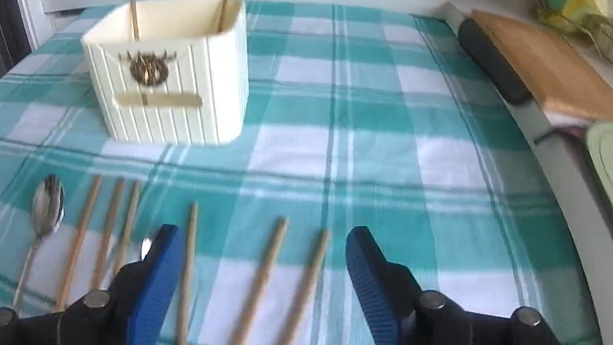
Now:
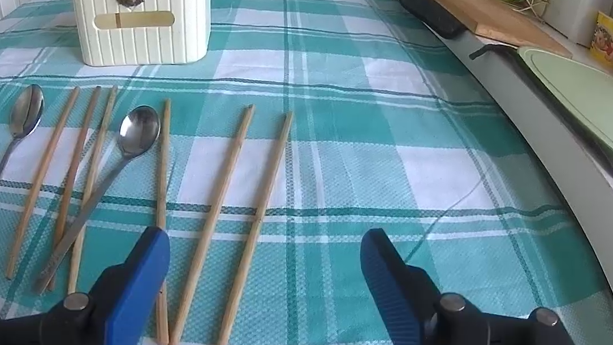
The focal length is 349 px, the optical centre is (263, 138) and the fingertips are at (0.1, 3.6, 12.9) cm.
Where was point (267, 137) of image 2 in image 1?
[298, 264]
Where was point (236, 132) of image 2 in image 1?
[266, 255]
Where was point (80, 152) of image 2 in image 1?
[102, 266]
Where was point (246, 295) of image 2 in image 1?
out of view
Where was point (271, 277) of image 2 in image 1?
out of view
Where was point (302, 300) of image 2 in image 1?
out of view
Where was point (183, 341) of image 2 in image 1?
out of view
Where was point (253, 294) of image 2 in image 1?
out of view
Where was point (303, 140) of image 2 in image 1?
[338, 268]
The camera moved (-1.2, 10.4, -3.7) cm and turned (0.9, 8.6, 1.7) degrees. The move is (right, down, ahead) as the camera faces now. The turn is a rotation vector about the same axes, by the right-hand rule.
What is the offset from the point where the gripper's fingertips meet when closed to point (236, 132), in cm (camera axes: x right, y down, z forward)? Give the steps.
Same point in image 1: (266, 255)
Lens distortion: small
Without the rotation = (266, 255) rotated by (-0.9, -8.6, -1.7) degrees = (217, 263)
Shift in y = 263 - 132 = 131 px
Pixels from centre = 263 - 138 = 125 px
Depth = (focal length × move down - pixels from centre × move ahead) / shift = (349 × 10.4 - 125 × (-3.7)) / 131 = (3629.6 - (-462.5)) / 131 = 4092.1 / 131 = 31.2 cm
Right of the camera = (x - centre x) × depth / focal length = (236 - 263) × 31.2 / 349 = -2.4 cm
Down from the camera = (y - centre y) × depth / focal length = (132 - 138) × 31.2 / 349 = -0.5 cm
From the fingertips = (right, down, depth) - fingertips = (-2.4, -0.5, 31.2) - (0.1, 3.6, 12.9) = (-2.5, -4.1, 18.3) cm
Would the fingertips close on that exact spot? no
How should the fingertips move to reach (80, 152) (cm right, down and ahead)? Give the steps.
Same point in image 1: (102, 266)
Lens distortion: too large to triangulate
Depth ≈ 26.5 cm
Right of the camera ≈ -15.5 cm
Down from the camera ≈ 1.2 cm
From the fingertips = (right, down, depth) - fingertips = (-15.5, 1.2, 26.5) - (0.1, 3.6, 12.9) = (-15.6, -2.4, 13.6) cm
Would the fingertips close on that exact spot? no
